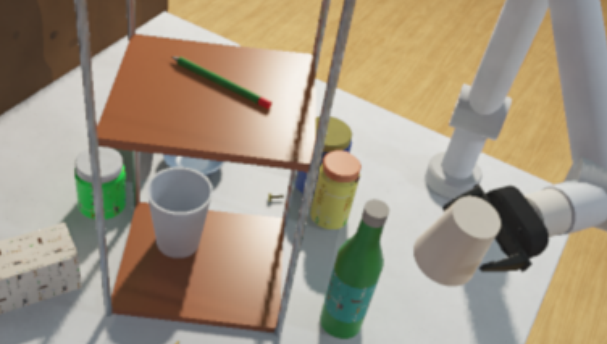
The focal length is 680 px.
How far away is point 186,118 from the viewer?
0.74m

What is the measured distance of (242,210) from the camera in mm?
1088

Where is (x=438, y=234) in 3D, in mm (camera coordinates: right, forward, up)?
(128, 672, -61)

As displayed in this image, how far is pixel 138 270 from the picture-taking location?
956mm

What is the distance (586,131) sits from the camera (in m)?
0.76

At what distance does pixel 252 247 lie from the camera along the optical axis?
1019 mm

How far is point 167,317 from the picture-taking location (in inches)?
36.00

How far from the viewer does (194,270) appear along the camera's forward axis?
972mm

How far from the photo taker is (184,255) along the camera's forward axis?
3.228ft

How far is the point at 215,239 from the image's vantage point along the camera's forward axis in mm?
1019
